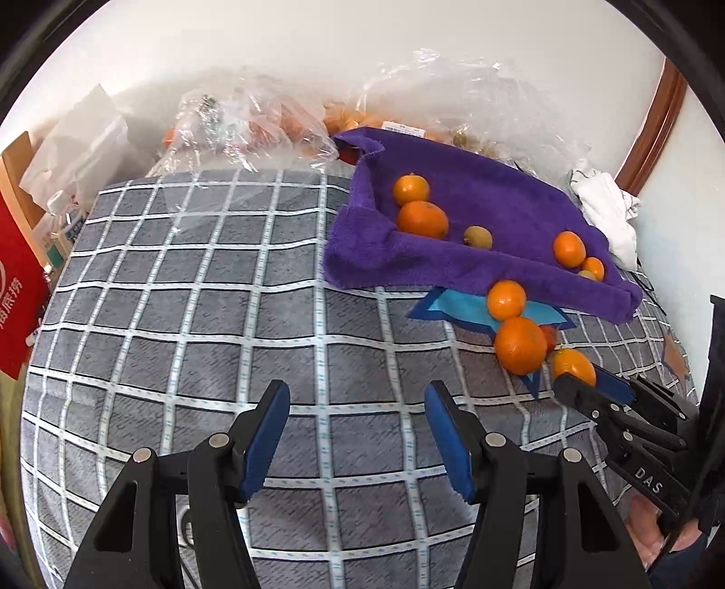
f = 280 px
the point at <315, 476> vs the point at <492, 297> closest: The point at <315, 476>
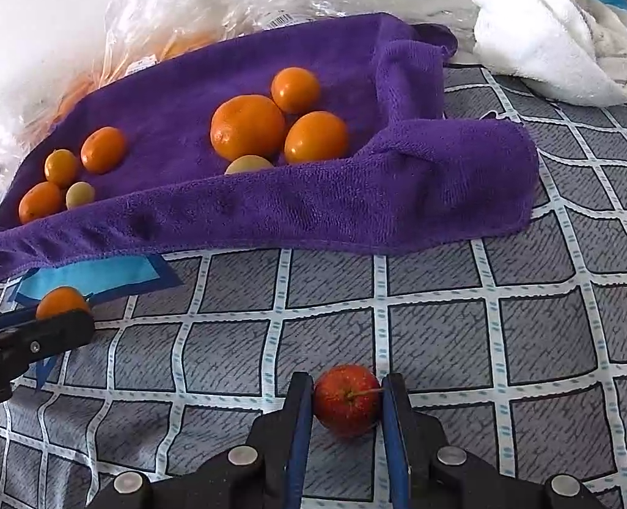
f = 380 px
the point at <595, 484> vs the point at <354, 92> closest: The point at <595, 484>
